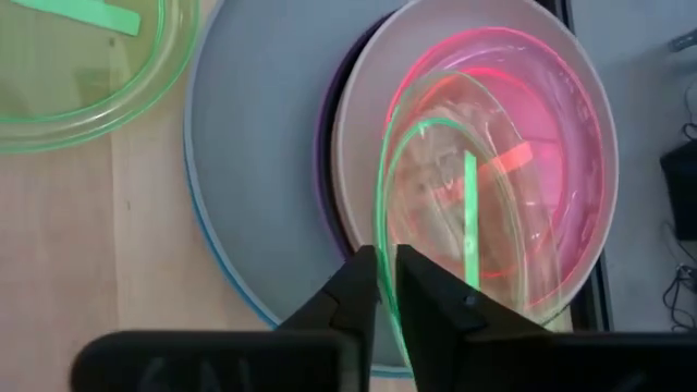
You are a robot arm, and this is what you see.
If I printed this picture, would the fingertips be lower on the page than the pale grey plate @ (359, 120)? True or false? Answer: True.
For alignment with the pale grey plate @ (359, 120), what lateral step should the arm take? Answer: 0.6cm left.
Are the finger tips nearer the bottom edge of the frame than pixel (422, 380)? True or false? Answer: False.
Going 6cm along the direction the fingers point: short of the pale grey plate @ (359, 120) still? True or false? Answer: True.
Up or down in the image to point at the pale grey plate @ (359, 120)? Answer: Up.
